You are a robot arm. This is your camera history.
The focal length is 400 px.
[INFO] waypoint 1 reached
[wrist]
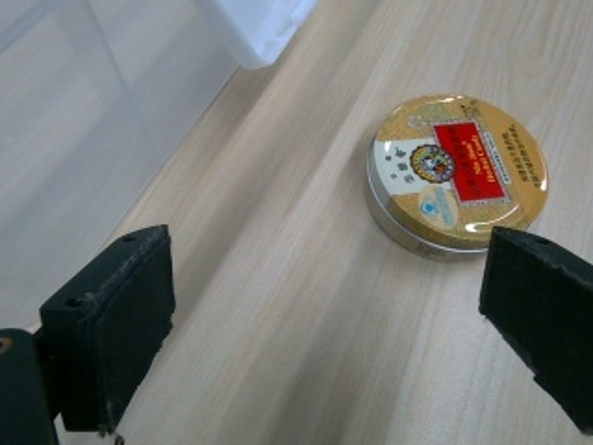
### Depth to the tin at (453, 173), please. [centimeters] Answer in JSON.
{"answer_cm": 15.7}

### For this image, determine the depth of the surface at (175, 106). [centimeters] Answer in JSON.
{"answer_cm": 19.4}

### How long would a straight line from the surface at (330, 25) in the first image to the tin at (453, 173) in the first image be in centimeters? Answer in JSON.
{"answer_cm": 12.2}

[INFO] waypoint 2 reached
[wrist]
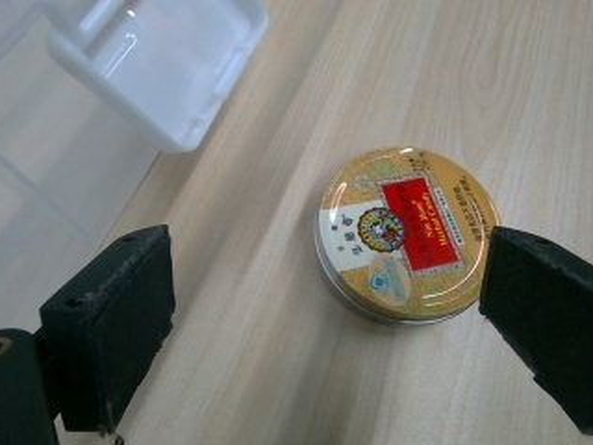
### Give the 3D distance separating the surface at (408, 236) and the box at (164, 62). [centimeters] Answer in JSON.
{"answer_cm": 10.3}

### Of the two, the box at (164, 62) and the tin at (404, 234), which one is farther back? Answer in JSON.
{"answer": "tin"}

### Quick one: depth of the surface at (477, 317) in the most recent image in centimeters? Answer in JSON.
{"answer_cm": 16.2}

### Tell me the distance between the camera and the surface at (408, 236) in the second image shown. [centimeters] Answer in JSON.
{"answer_cm": 14.9}

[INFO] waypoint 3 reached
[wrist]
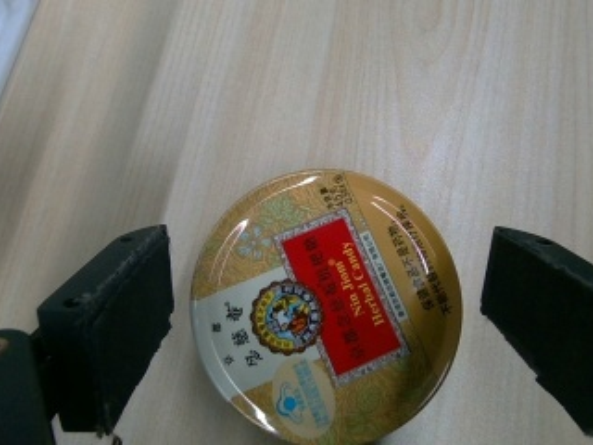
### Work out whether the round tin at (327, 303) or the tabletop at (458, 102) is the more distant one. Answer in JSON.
{"answer": "tabletop"}

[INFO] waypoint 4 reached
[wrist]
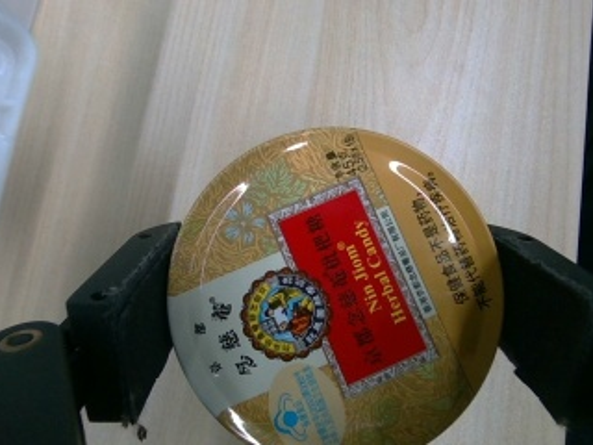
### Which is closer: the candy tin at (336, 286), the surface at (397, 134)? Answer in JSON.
{"answer": "candy tin at (336, 286)"}

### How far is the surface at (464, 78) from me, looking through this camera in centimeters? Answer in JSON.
{"answer_cm": 15.3}

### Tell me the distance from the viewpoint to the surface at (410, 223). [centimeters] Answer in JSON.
{"answer_cm": 7.9}

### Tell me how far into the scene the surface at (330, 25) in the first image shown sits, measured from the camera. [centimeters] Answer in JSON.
{"answer_cm": 22.5}

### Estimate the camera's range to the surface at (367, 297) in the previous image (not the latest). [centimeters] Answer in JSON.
{"answer_cm": 10.3}

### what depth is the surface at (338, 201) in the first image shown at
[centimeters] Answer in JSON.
{"answer_cm": 17.7}

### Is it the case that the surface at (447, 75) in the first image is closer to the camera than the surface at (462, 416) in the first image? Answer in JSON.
{"answer": false}

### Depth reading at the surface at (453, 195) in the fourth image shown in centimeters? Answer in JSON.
{"answer_cm": 8.0}

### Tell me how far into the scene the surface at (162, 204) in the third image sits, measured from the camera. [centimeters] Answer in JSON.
{"answer_cm": 12.8}

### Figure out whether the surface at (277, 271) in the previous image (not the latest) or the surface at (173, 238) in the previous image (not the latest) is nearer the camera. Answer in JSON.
{"answer": "surface at (277, 271) in the previous image (not the latest)"}

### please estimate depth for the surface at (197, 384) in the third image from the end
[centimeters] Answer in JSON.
{"answer_cm": 14.7}

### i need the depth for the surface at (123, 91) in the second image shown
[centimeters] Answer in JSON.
{"answer_cm": 11.1}

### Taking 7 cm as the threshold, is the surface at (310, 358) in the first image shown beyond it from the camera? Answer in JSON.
{"answer": true}

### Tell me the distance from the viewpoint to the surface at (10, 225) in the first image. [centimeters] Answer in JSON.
{"answer_cm": 16.4}

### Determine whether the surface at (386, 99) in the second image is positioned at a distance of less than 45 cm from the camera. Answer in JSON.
{"answer": true}

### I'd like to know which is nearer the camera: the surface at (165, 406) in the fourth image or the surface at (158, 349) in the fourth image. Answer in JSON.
{"answer": "surface at (158, 349) in the fourth image"}

